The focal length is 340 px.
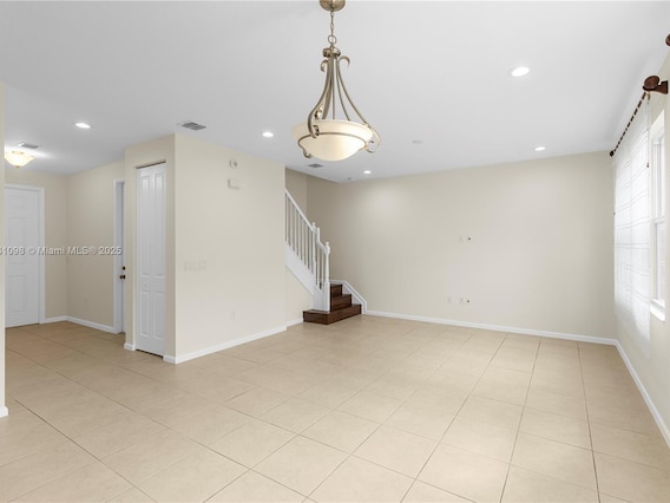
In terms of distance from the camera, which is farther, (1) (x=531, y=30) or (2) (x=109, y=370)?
(2) (x=109, y=370)

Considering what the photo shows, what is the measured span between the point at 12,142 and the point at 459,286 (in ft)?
22.9

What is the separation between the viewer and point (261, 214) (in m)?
5.44

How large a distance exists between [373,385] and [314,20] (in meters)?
3.21

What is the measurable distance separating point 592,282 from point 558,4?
4.42 meters

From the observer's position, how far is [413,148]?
481 centimetres

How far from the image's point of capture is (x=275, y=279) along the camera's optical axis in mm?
5711

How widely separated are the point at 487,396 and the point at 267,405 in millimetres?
2097

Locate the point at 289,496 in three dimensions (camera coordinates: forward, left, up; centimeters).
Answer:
(198, 26, -140)

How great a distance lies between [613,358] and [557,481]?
3125 mm

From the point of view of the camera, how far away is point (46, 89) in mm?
3107

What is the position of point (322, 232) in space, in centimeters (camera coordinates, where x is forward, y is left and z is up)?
(790, 27, 45)

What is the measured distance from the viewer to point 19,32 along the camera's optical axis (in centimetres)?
229

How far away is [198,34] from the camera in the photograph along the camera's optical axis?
7.46 ft

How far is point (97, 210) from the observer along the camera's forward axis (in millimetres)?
6228

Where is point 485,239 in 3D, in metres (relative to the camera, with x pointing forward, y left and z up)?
(5.85, -2.62, 0.22)

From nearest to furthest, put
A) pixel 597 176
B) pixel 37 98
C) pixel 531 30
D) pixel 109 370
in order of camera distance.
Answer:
pixel 531 30 → pixel 37 98 → pixel 109 370 → pixel 597 176

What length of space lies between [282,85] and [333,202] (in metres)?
4.74

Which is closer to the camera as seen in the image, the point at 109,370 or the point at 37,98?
the point at 37,98

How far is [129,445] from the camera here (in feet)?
8.32

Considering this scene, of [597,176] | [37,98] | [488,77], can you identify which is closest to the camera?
[488,77]

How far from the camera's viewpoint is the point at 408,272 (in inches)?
264

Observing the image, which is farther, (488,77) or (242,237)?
(242,237)
